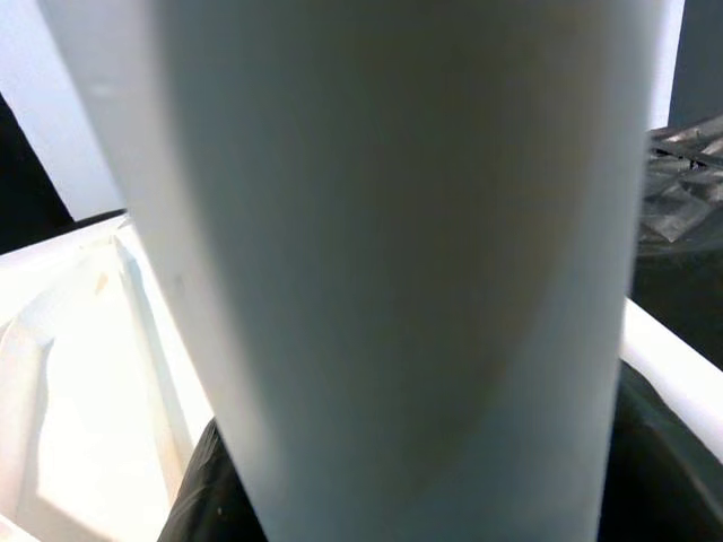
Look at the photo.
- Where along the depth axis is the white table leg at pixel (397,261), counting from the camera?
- 47 mm
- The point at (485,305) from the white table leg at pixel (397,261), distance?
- 12 mm
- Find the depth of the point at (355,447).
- 54 mm
